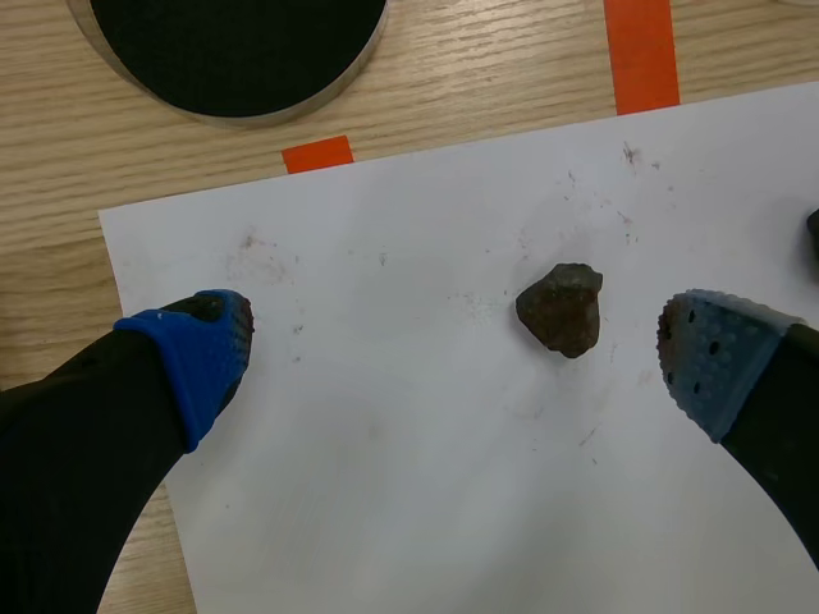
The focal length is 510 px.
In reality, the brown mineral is 2.4 centimetres wide.
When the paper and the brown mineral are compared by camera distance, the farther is the paper.
